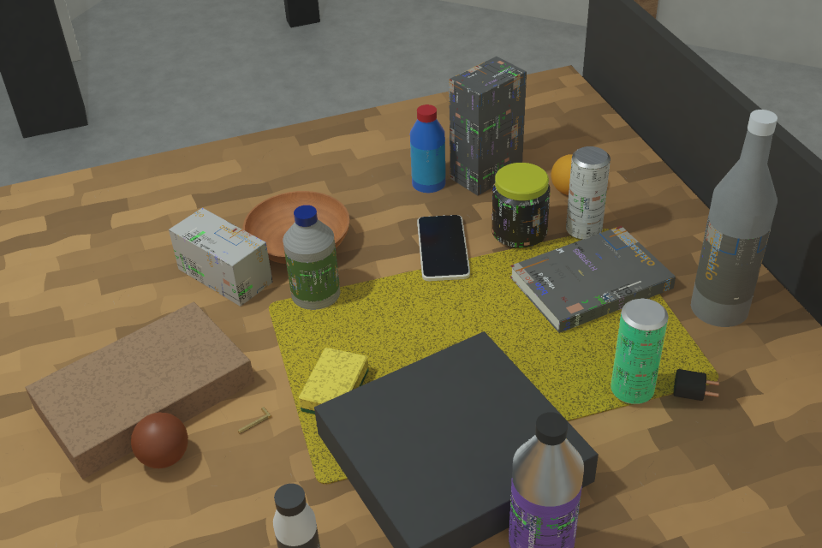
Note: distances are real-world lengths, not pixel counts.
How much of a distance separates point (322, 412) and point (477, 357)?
7.95 inches

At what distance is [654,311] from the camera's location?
3.757 ft

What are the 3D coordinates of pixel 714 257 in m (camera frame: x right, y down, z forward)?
(0.383, -0.021, 1.254)

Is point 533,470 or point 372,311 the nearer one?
point 533,470

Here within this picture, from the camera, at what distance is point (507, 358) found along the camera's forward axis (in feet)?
3.98

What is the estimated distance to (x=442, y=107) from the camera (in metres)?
1.75

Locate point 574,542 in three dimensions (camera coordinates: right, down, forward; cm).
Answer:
(17.1, 28.1, 104.2)

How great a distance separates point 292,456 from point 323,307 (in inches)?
10.00

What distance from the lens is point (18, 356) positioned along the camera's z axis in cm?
131.9

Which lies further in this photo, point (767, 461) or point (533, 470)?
point (767, 461)

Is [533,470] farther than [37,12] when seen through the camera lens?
No

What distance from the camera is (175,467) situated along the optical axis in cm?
117.1

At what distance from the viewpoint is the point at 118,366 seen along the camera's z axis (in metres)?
1.24

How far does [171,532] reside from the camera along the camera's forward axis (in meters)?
1.10

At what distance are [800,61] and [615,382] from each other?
8.891 feet

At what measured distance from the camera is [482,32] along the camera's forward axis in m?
3.78

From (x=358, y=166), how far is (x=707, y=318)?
0.61 metres
